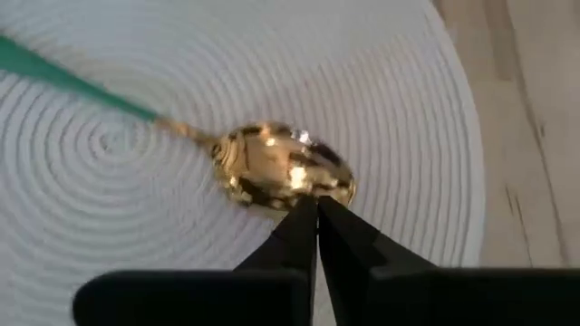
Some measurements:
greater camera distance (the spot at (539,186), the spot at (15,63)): spot at (539,186)
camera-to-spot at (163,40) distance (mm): 149
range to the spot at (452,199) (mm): 158
